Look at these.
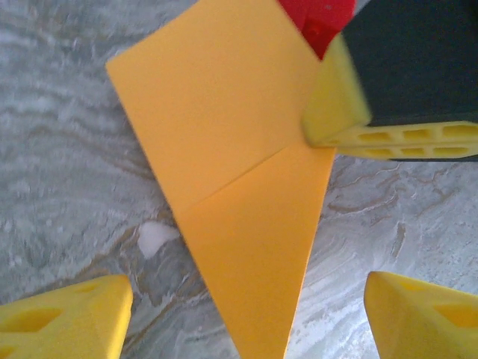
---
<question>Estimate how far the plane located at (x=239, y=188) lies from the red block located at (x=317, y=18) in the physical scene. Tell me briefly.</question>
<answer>About 141 mm, straight-line.</answer>
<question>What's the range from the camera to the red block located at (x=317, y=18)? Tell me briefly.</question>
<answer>199 mm or so.</answer>
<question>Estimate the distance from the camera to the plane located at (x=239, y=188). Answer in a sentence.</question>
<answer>The camera is 136 mm from the plane located at (x=239, y=188).</answer>
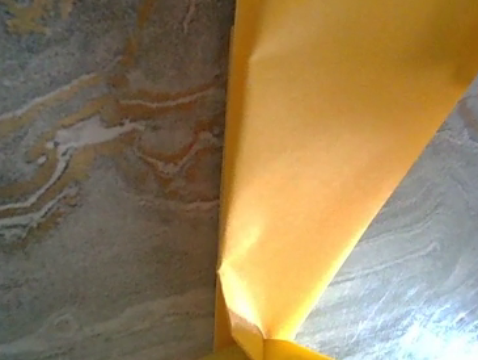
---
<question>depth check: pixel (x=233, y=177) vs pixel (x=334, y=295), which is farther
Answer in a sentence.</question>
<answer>The more distant is pixel (x=334, y=295).</answer>
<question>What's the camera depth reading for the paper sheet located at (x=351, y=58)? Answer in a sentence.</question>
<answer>It's roughly 75 mm from the lens.</answer>
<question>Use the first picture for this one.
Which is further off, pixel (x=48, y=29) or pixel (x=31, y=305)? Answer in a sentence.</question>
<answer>Pixel (x=48, y=29) is the farther one.</answer>
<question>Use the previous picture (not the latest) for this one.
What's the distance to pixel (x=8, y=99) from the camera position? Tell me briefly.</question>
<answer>Maybe 170 mm.</answer>
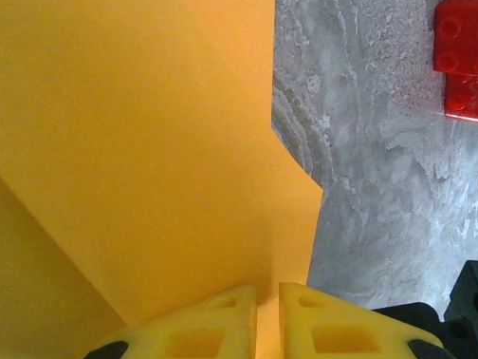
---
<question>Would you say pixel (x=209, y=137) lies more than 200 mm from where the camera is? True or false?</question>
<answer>false</answer>
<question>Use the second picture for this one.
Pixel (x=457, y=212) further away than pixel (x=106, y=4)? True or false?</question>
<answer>true</answer>
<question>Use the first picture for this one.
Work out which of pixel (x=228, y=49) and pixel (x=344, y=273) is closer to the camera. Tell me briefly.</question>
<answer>Closer: pixel (x=228, y=49)</answer>
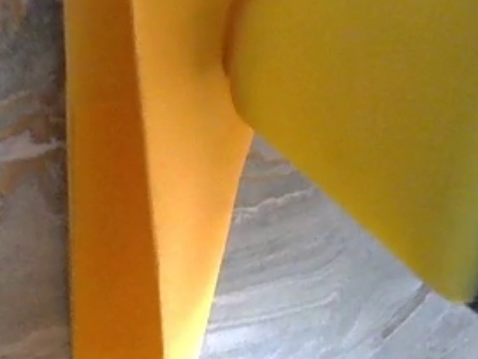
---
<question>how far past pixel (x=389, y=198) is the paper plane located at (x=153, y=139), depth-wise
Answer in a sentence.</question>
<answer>The gap is 21 mm.</answer>
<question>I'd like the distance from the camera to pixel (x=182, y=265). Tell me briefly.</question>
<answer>109 mm from the camera.</answer>
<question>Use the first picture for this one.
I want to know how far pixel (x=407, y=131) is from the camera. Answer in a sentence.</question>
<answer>Pixel (x=407, y=131) sits about 96 mm away.</answer>
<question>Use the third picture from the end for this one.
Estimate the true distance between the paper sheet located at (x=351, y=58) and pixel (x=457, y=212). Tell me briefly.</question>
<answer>Around 60 mm.</answer>
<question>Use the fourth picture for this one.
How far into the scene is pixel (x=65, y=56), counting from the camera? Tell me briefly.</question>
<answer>90 mm or so.</answer>
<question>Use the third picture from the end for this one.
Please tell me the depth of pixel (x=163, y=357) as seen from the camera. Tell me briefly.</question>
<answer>About 84 mm.</answer>
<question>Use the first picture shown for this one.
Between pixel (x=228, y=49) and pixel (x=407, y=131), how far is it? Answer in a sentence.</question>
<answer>The distance is about 94 mm.</answer>
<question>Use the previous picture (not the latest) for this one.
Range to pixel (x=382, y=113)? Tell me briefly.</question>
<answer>148 mm or so.</answer>
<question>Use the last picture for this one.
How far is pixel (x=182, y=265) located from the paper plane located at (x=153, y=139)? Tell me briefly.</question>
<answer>Looks like 22 mm.</answer>
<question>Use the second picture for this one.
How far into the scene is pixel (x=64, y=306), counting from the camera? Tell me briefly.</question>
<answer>Around 72 mm.</answer>
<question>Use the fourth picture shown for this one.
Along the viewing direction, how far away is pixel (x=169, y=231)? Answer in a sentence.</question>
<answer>I'd say 105 mm.</answer>
